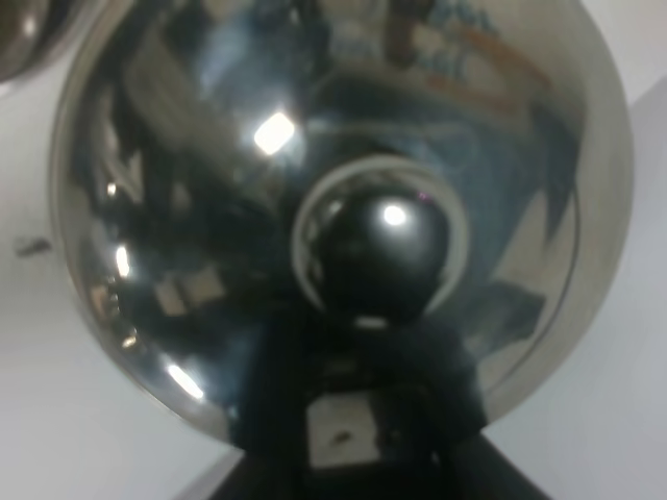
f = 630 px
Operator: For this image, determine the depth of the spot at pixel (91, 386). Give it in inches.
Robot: 11.6
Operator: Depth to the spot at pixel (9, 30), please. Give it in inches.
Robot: 6.2
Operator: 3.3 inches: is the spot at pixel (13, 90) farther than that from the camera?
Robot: Yes
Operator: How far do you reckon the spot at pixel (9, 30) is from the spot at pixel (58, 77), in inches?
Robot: 0.9
